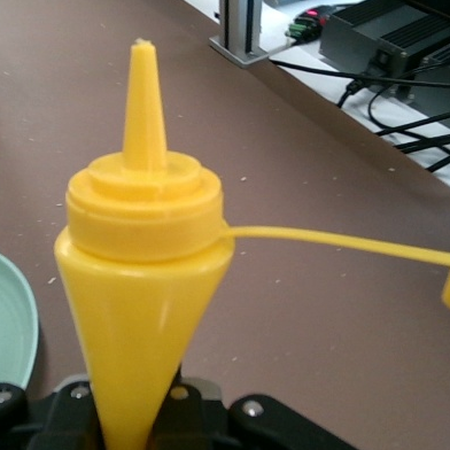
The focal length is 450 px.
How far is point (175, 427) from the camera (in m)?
0.10
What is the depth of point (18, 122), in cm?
50.4
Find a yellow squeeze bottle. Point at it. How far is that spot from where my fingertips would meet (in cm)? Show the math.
Where the fingertips would meet: at (153, 361), depth: about 16.4 cm
Yellow squeeze bottle: at (142, 249), depth: about 9.6 cm
Ahead = object depth - fingertip depth = 9.6 - 16.4 = -6.8 cm
Right of the fingertips: about 0.2 cm
Down from the fingertips: about -4.9 cm
Total distance = sqrt(ahead^2 + right^2 + down^2) = sqrt((-6.8)^2 + 0.2^2 + (-4.9)^2) = 8.4 cm
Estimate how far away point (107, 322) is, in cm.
9.9
